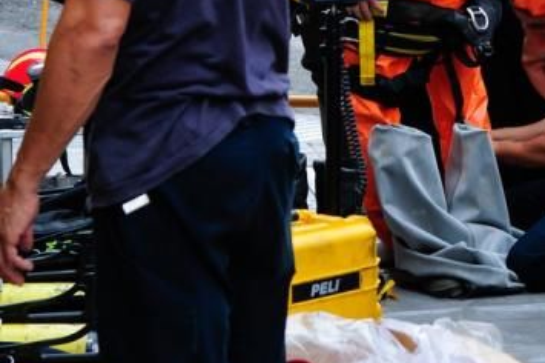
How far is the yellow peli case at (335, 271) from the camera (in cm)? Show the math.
Endpoints: (336, 216), (336, 316)
Physical span ≈ 26.4 cm
Span in the image = 316 - 216 = 100 px
Focal length ≈ 3080 px
Depth = focal length * physical span / span in the image = 3080 * 26.4 / 100 = 813.1 cm
